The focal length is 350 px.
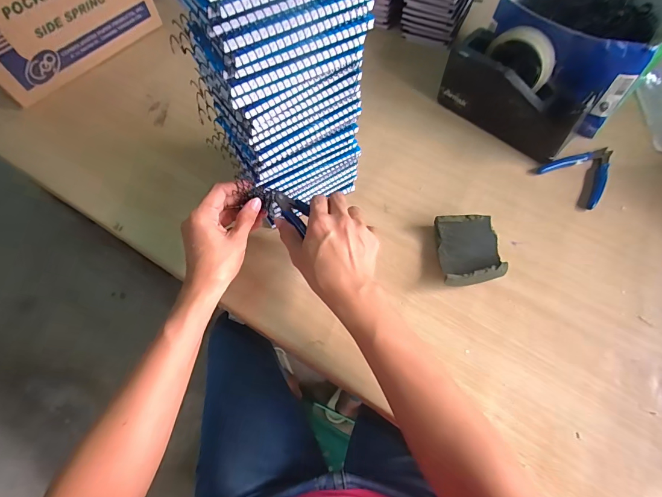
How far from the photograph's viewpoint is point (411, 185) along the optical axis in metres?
0.526

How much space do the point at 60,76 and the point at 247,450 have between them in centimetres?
73.0

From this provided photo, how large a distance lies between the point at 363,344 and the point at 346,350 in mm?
90

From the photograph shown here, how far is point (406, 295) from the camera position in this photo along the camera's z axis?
43.8 centimetres

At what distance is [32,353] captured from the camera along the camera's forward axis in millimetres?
1436

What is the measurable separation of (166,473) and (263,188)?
4.016 ft

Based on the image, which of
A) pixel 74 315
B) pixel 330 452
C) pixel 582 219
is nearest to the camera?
pixel 582 219

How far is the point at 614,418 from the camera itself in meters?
0.381

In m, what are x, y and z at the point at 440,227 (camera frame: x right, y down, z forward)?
(0.144, -0.027, 0.460)

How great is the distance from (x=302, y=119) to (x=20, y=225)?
200.5 cm

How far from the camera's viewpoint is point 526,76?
19.68 inches

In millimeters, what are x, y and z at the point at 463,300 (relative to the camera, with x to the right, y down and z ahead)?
(165, 64, 437)

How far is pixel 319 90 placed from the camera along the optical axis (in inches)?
13.55

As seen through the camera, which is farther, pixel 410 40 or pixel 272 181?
pixel 410 40

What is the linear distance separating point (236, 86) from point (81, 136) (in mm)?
516

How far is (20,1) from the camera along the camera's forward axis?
0.552 meters

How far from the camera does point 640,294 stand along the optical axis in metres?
0.445

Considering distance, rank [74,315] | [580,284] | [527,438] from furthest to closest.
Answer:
[74,315], [580,284], [527,438]

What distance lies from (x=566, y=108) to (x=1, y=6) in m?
0.846

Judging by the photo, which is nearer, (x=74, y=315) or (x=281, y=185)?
(x=281, y=185)

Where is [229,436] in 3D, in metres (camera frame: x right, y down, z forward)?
(-0.154, 0.286, 0.530)

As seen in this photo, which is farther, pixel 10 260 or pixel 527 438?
pixel 10 260

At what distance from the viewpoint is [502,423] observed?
37.7 cm
